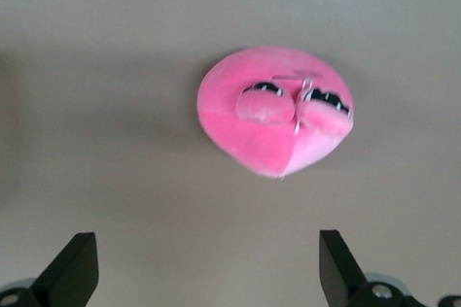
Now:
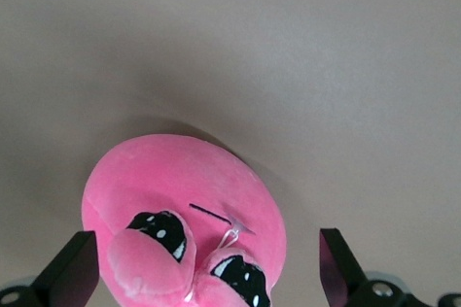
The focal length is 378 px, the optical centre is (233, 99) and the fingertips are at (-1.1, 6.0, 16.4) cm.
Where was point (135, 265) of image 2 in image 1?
[258, 102]
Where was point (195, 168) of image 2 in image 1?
[265, 58]
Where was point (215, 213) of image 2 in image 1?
[290, 75]
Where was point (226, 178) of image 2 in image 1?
[288, 57]
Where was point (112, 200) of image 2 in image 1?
[222, 98]
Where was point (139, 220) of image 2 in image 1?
[247, 88]
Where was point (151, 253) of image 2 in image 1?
[263, 95]
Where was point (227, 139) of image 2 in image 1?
[276, 45]
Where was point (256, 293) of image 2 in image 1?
[337, 102]
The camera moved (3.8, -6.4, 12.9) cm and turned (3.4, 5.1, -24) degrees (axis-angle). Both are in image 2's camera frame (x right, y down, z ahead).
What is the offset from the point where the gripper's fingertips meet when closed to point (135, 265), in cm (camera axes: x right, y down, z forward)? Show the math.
Match in image 1: (258, 102)
Lens distortion: small
Without the rotation = (258, 102) rotated by (-3.4, -5.1, 24) degrees = (217, 127)
Shift in y = 127 - 265 = -138 px
Pixels from centre = 127 - 99 = 28 px
Depth = (focal length * move down - pixels from centre * move ahead) / shift = (378 * (-6.4) - 28 * 12.9) / (-138) = (-2419.2 - 361.2) / (-138) = -2780.4 / (-138) = 20.1 cm
Right of the camera = (x - centre x) * depth / focal length = (135 - 233) * 20.1 / 378 = -5.2 cm
Down from the camera = (y - centre y) * depth / focal length = (265 - 99) * 20.1 / 378 = 8.8 cm
Offset = (right, down, depth) - fingertips = (-5.2, 8.8, 20.1) - (-1.1, 6.0, 16.4) = (-4.1, 2.8, 3.7) cm
Would closing now pinch that exact spot? no
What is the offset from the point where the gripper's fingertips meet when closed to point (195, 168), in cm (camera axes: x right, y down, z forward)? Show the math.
Match in image 1: (265, 58)
Lens distortion: small
Without the rotation = (265, 58) rotated by (-3.4, -5.1, 24) degrees = (241, 90)
Shift in y = 90 - 168 = -78 px
Pixels from centre = 90 - 99 = -9 px
Depth = (focal length * move down - pixels from centre * move ahead) / shift = (378 * (-6.4) - (-9) * 12.9) / (-78) = (-2419.2 - (-116.1)) / (-78) = -2303.1 / (-78) = 29.5 cm
Right of the camera = (x - centre x) * depth / focal length = (195 - 233) * 29.5 / 378 = -3.0 cm
Down from the camera = (y - centre y) * depth / focal length = (168 - 99) * 29.5 / 378 = 5.4 cm
Offset = (right, down, depth) - fingertips = (-3.0, 5.4, 29.5) - (-1.1, 6.0, 16.4) = (-1.9, -0.6, 13.1) cm
Would closing now pinch that exact spot? no
